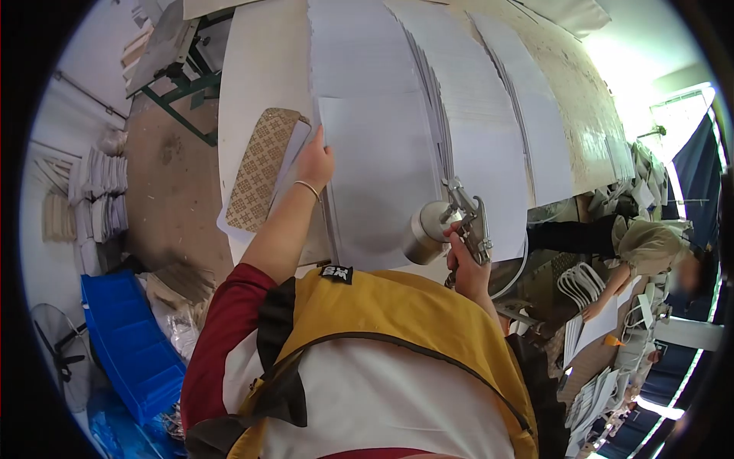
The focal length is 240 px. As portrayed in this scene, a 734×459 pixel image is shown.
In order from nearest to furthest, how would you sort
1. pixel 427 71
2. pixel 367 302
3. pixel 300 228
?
pixel 367 302
pixel 300 228
pixel 427 71

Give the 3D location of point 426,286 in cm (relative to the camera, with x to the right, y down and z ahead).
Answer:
(6.4, 8.1, 29.9)

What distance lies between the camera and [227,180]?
0.47m

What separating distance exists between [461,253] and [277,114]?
0.52 metres

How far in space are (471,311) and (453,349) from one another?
0.221 ft

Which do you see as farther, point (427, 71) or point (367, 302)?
point (427, 71)

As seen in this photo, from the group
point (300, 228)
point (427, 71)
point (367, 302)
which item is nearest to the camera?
point (367, 302)

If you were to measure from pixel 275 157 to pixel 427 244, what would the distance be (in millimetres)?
388

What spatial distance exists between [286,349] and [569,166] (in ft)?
3.42

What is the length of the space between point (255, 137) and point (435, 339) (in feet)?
1.83

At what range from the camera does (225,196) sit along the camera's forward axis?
473 mm

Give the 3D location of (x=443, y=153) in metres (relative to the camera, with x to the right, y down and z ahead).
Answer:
(0.168, -0.183, 0.569)

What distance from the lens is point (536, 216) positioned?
4.802ft

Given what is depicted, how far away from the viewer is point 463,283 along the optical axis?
0.33m

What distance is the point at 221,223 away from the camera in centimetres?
47.0

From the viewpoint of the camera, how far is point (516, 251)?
24.92 inches

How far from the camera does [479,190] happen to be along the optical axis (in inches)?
21.61

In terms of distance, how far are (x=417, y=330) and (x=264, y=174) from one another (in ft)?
1.51

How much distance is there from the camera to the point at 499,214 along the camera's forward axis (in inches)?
22.80

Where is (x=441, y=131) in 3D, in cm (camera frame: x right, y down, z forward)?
(16.2, -24.0, 55.7)

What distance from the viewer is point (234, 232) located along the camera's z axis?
1.552 ft

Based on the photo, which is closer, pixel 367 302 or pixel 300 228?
pixel 367 302
